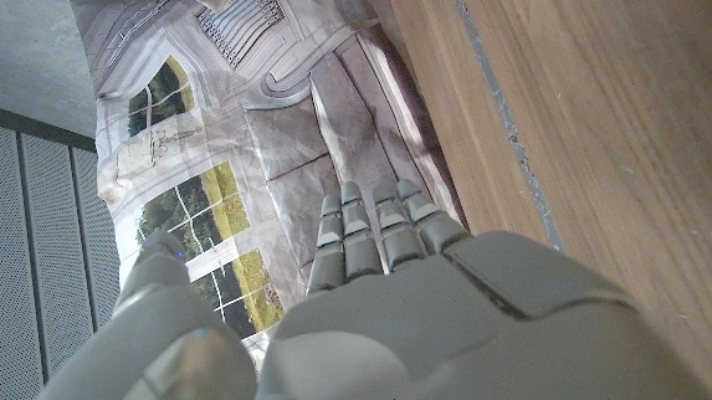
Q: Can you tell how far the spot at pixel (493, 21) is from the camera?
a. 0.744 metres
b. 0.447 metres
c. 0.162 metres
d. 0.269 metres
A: d.
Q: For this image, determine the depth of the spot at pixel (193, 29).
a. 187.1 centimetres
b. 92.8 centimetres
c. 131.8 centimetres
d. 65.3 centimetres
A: d.
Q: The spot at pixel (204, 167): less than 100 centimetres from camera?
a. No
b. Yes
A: b.
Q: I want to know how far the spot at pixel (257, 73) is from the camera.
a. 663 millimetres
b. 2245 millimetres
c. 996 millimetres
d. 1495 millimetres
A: a.
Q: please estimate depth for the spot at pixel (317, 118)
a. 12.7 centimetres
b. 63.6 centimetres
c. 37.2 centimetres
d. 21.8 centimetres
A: b.
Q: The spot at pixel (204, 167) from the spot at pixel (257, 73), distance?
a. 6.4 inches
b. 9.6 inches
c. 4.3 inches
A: b.
